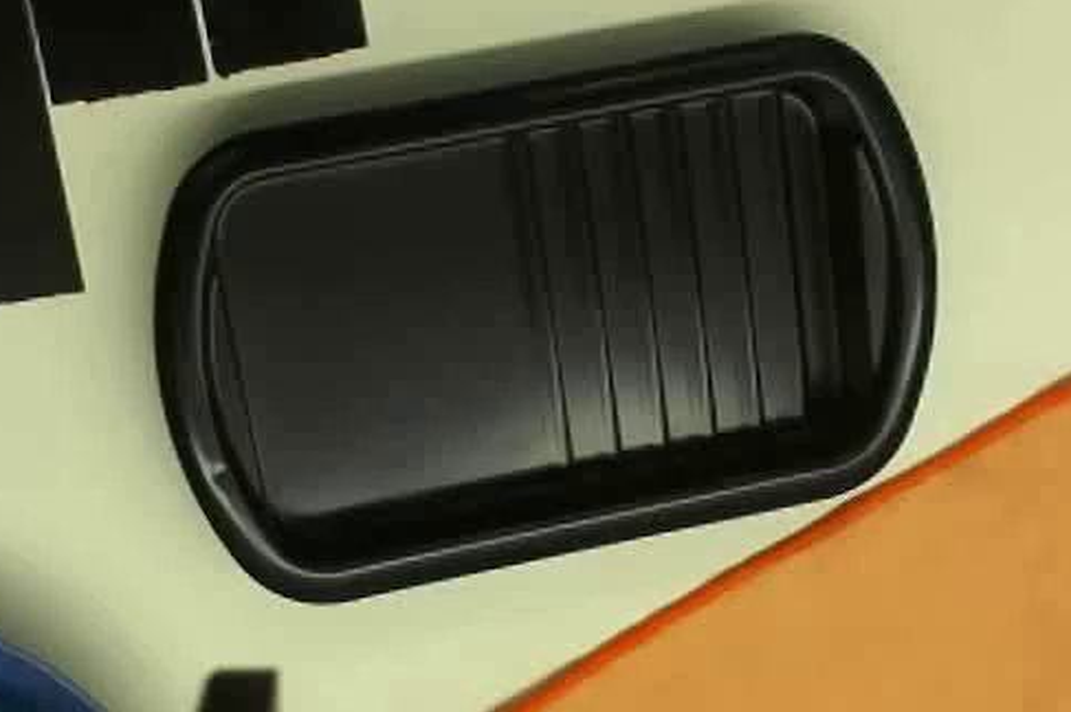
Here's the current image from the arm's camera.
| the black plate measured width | 15cm |
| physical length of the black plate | 25cm |
